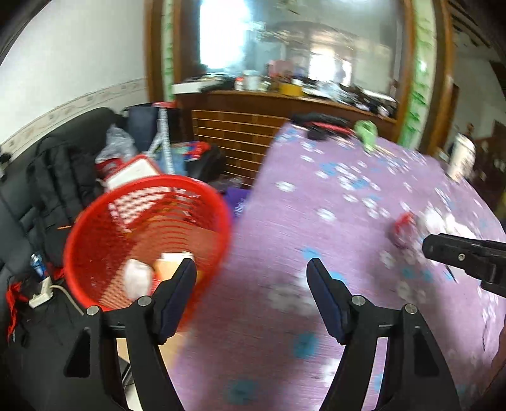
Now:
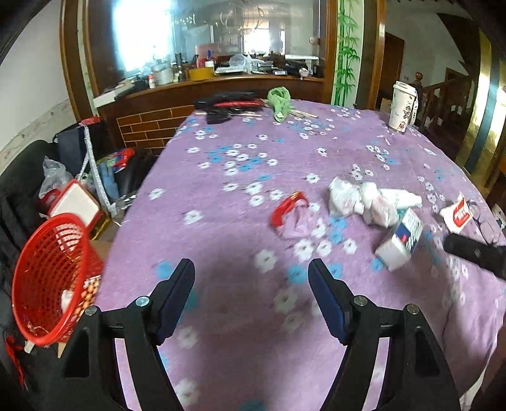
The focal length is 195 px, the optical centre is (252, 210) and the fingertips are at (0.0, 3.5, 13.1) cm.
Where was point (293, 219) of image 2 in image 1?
[406, 232]
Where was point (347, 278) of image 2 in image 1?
[434, 282]
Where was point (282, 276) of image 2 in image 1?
[399, 272]
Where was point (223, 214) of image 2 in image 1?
[352, 219]
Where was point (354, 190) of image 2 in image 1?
[440, 218]
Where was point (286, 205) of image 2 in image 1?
[402, 220]
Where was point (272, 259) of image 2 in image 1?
[392, 259]
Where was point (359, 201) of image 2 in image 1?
[443, 226]
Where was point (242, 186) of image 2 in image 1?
[359, 200]
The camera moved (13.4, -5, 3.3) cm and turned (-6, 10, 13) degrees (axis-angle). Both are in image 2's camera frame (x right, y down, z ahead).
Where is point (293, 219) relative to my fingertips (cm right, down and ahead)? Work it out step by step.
Match in image 1: (406, 232)
Lens distortion: too large to triangulate
Estimated depth ≈ 21.4 cm
Right of the camera ≈ 4.7 cm
Down from the camera ≈ 1.0 cm
From the fingertips = (right, down, depth) − fingertips = (4.7, 1.0, 21.4) − (0.0, 3.5, 13.1) = (4.7, -2.5, 8.3) cm
If I closed now, would that point be between the fingertips? no
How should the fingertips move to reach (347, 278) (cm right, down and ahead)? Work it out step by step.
Match in image 1: (434, 282)
Lens distortion: noticeable, but triangulation still works here
Corrected for the turn = (434, 282) rotated by (6, -10, -13) degrees = (383, 220)
Shift in y = 220 − 278 = -58 px
Pixels from centre = 220 − 210 = 10 px
Depth = (focal length × move down − pixels from centre × move ahead) / shift = (195 × (-5) − 10 × 3.3) / (-58) = (-975 − 33) / (-58) = -1008 / (-58) = 17.4 cm
Right of the camera ≈ 9.8 cm
Down from the camera ≈ 7.0 cm
From the fingertips = (right, down, depth) − fingertips = (9.8, 7.0, 17.4) − (0.0, 3.5, 13.1) = (9.8, 3.5, 4.3) cm
If I closed now, would that point be between the fingertips? no
